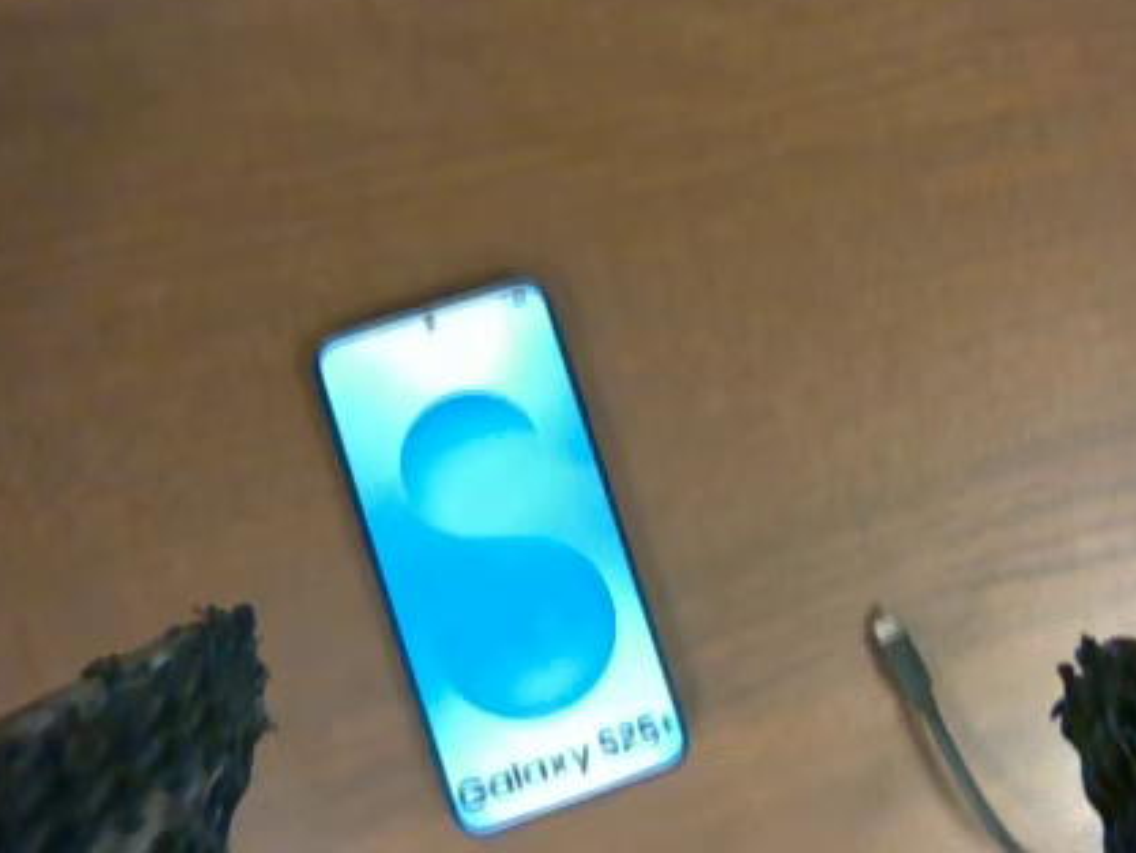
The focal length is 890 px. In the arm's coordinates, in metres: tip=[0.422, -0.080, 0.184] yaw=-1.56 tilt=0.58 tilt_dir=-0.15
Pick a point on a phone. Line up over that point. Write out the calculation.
Phone: pixel (508, 579)
Spot straight below the gripper: (616, 536)
Gap right in the image ~ -0.034 m
Gap up in the image ~ -0.013 m
Image right, in the arm's axes = (cos(yaw), sin(yaw)) = (cos(-1.56), sin(-1.56)) = (0.011, -1.000)
Image up, in the arm's axes = (-sin(yaw), cos(yaw)) = (1.000, 0.011)
Move = gap right * image right + gap up * image up = -0.034 * (0.011, -1.000) + (-0.013) * (1.000, 0.011) = (-0.013, 0.034) m
Target = tip + move = (0.422, -0.080) + (-0.013, 0.034) = (0.409, -0.046) m
Distance to move = sqrt((-0.013)**2 + 0.034**2) = 0.036 m
Lined up before moving (within 0.02 m)? 0.036 >= 0.02, so no
